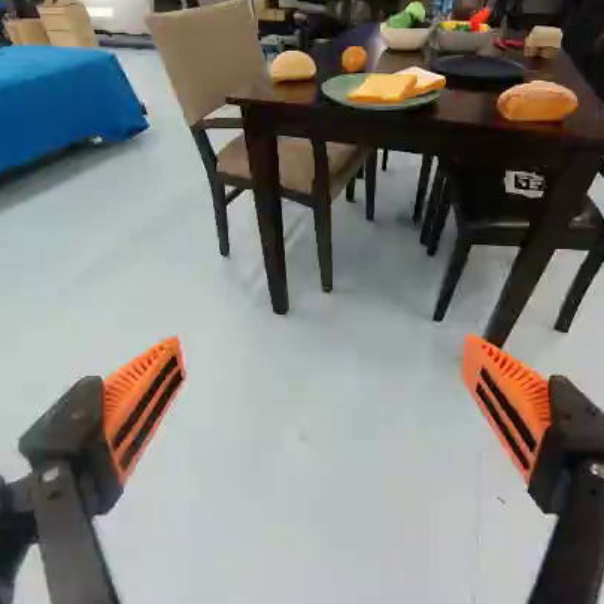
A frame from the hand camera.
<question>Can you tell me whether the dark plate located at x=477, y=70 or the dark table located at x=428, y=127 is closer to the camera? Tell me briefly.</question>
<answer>That's the dark table.</answer>
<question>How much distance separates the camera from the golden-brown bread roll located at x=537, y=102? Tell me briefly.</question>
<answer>0.618 m, roughly.</answer>
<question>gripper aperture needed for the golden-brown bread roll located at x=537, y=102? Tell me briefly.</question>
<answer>About 0.073 m, judging by the image.</answer>
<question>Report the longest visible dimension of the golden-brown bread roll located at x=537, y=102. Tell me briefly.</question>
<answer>Approximately 0.135 m.</answer>
